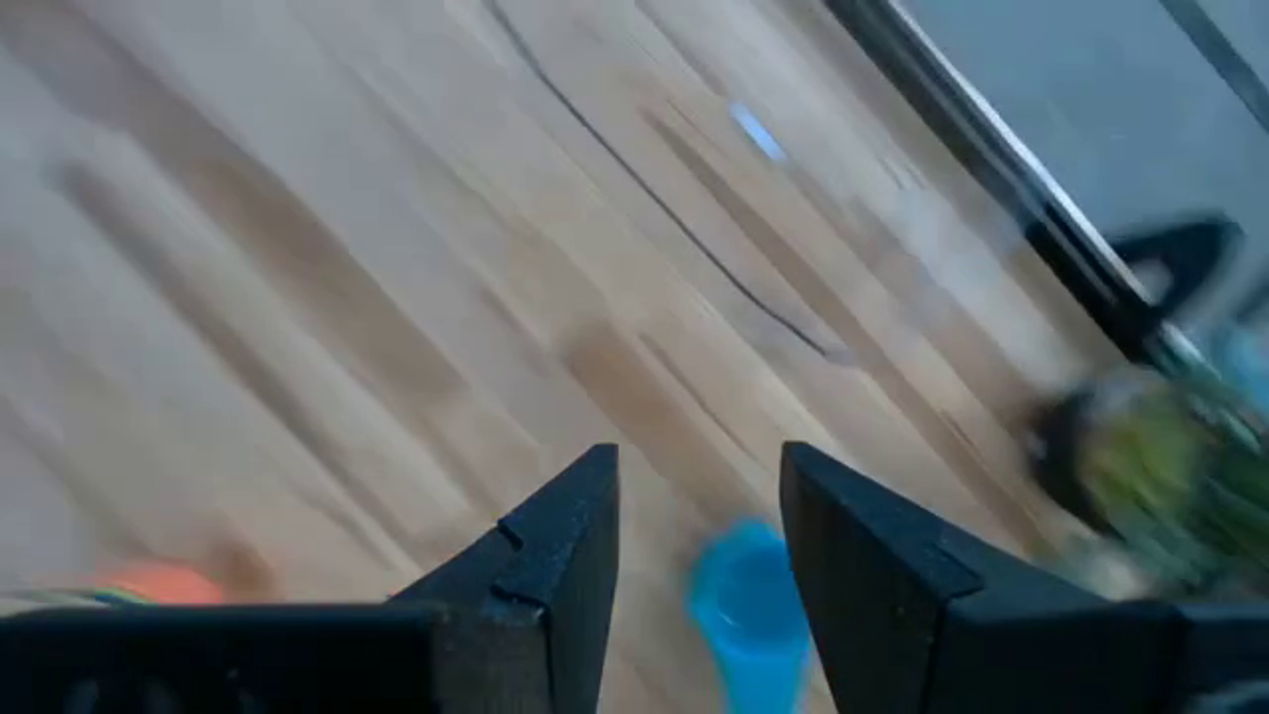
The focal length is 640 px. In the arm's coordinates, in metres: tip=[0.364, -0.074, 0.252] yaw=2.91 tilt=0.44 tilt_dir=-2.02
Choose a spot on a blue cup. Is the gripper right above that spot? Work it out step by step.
Blue cup: pixel (742, 601)
Going straight down, the gripper lands at: (617, 422)
Gap right in the picture ≈ 0.069 m
Gap up in the picture ≈ -0.098 m
Picture right, in the arm's axes = (cos(yaw), sin(yaw)) = (cos(2.91), sin(2.91)) = (-0.973, 0.230)
Picture up, in the arm's axes = (-sin(yaw), cos(yaw)) = (-0.230, -0.973)
Move = gap right * picture right + gap up * picture up = 0.069 * (-0.973, 0.230) + (-0.098) * (-0.230, -0.973) = (-0.045, 0.111) m
Target = tip + move = (0.364, -0.074) + (-0.045, 0.111) = (0.319, 0.037) m
Distance to move = sqrt((-0.045)^2 + 0.111^2) = 0.120 m
Lined up (within 0.02 m)? 0.120 >= 0.02, so no
